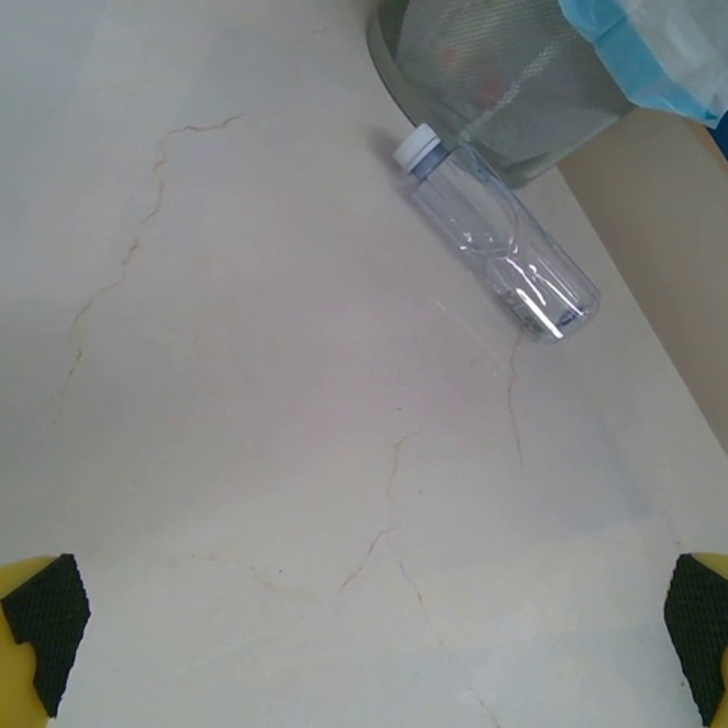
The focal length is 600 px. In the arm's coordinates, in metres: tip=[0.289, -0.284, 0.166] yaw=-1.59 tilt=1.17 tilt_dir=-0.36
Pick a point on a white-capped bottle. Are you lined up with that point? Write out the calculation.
White-capped bottle: pixel (460, 193)
Going straight down, the gripper lands at: (94, 682)
Gap right in the picture ~ 0.159 m
Gap up in the picture ~ 0.306 m
Picture right, in the arm's axes = (cos(yaw), sin(yaw)) = (cos(-1.59), sin(-1.59)) = (-0.019, -1.000)
Picture up, in the arm's axes = (-sin(yaw), cos(yaw)) = (1.000, -0.019)
Move = gap right * picture right + gap up * picture up = 0.159 * (-0.019, -1.000) + 0.306 * (1.000, -0.019) = (0.303, -0.165) m
Goal = tip + move = (0.289, -0.284) + (0.303, -0.165) = (0.592, -0.449) m
Distance to move = sqrt(0.303**2 + (-0.165)**2) = 0.345 m
Lined up (within 0.02 m)? 0.345 >= 0.02, so no
